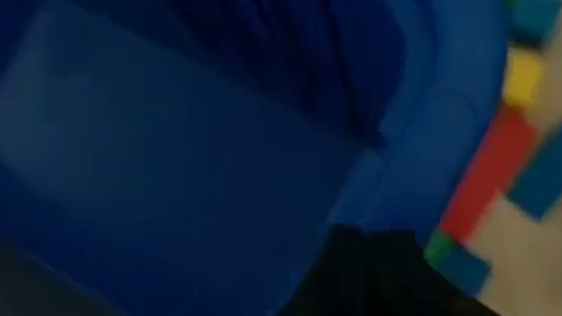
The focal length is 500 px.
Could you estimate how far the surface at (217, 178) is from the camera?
Approximately 30.4 centimeters.

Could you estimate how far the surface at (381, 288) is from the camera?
Approximately 8.3 centimeters.

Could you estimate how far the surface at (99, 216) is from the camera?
Approximately 31.4 centimeters.

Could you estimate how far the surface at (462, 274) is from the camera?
Approximately 32.2 centimeters.

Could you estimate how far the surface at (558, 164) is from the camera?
Approximately 31.7 centimeters.

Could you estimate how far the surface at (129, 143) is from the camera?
Approximately 31.7 centimeters.

